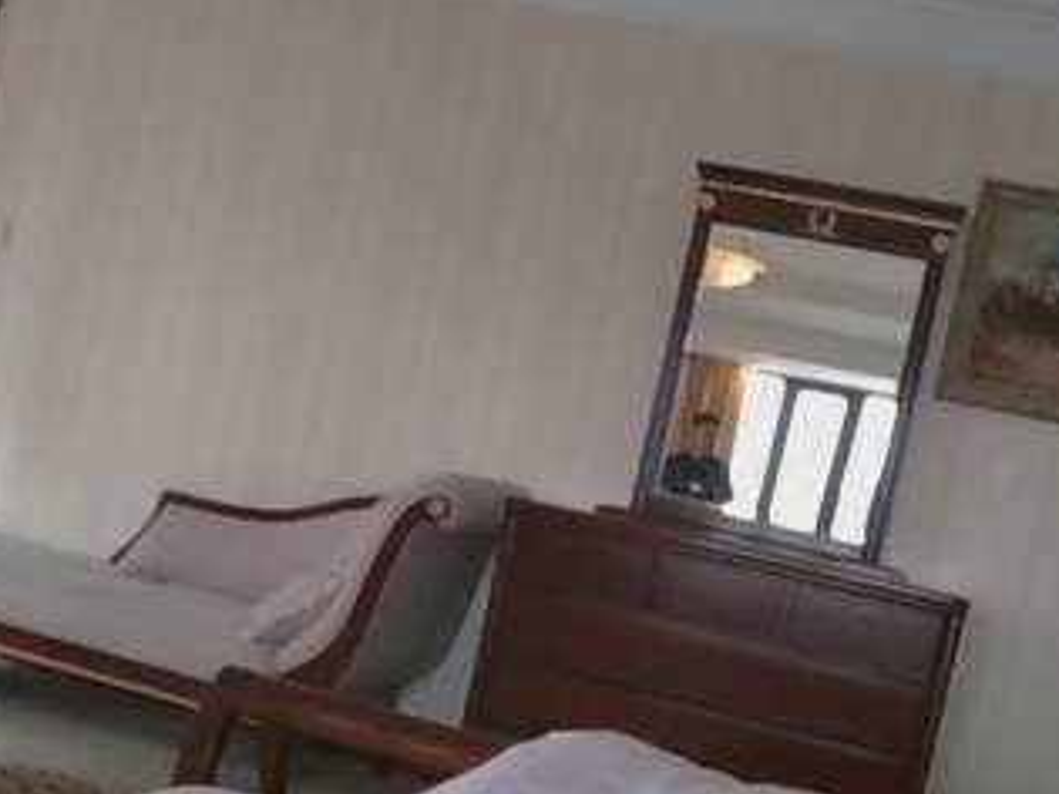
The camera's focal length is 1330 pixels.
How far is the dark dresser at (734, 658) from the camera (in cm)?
321.0
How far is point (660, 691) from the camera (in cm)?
322.1
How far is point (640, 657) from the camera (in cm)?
323.2
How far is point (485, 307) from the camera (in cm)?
378.2
